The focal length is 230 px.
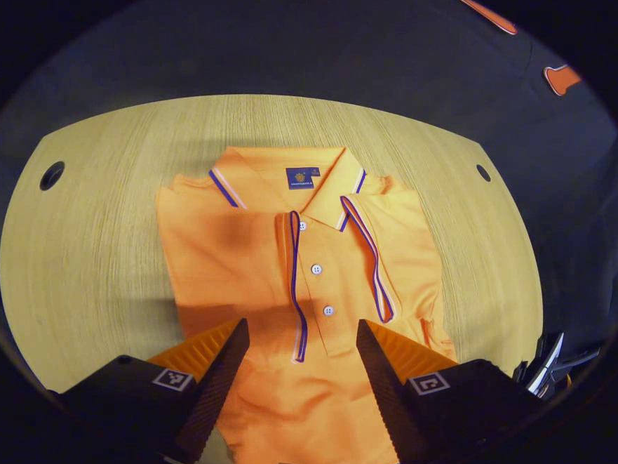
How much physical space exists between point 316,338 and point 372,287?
7.9cm

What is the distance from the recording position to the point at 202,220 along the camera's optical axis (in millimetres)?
188

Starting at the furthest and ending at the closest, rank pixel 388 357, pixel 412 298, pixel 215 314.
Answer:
pixel 412 298 > pixel 215 314 > pixel 388 357

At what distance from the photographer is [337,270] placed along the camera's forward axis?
21.1cm

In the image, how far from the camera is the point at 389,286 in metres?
0.21

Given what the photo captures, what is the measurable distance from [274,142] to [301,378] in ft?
0.98

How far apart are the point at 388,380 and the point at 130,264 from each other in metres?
0.23

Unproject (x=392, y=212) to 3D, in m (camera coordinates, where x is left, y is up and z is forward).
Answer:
(-0.099, 0.026, 0.251)

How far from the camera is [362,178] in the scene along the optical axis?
26.2 cm

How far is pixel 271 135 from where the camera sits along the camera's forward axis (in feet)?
0.88

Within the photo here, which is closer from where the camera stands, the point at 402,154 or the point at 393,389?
the point at 393,389

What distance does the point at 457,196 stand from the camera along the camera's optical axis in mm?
328

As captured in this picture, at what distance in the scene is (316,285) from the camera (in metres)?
0.20

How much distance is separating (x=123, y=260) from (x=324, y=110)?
36.8 centimetres

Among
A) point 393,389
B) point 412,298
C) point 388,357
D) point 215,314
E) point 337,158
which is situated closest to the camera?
point 393,389

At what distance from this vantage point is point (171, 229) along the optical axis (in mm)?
176

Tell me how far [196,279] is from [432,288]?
0.24 meters

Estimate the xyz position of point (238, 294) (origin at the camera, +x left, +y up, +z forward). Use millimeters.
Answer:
(59, -59, 174)

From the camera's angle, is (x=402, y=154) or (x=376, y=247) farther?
(x=402, y=154)

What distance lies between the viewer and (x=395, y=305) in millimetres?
203

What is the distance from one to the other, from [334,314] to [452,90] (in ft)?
1.56

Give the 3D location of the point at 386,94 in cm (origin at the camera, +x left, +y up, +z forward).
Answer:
(-14.3, 28.4, 31.9)

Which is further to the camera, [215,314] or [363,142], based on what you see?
[363,142]
